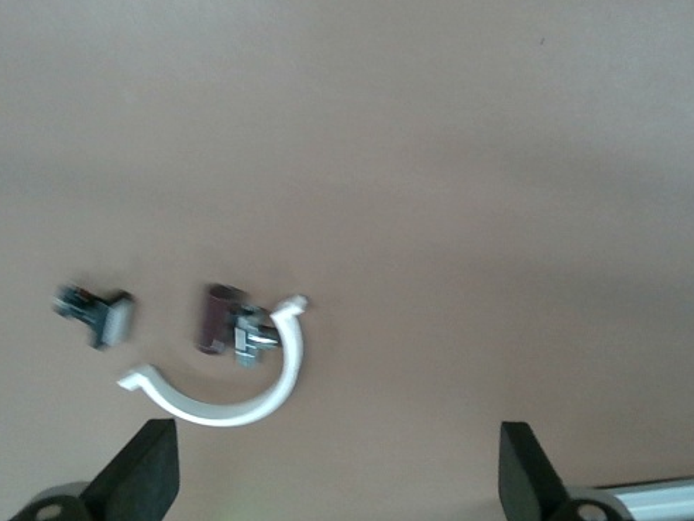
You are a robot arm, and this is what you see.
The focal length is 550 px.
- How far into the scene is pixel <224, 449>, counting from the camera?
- 586 mm
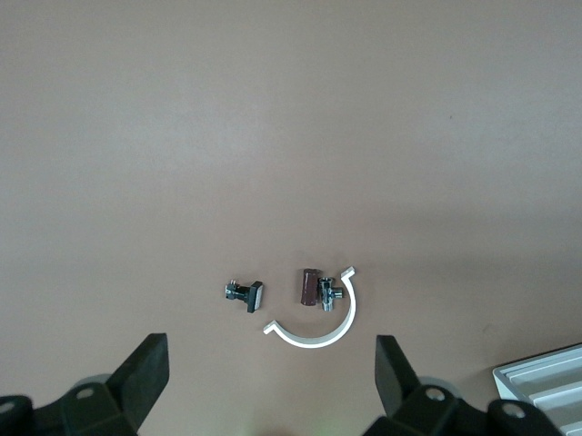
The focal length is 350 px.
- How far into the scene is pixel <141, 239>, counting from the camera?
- 643 mm
